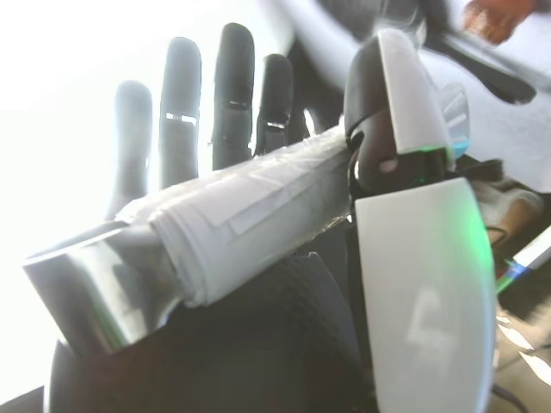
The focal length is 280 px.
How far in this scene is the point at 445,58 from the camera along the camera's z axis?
1.037 ft

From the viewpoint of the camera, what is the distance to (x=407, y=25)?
299 millimetres

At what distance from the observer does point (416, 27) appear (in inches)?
11.57
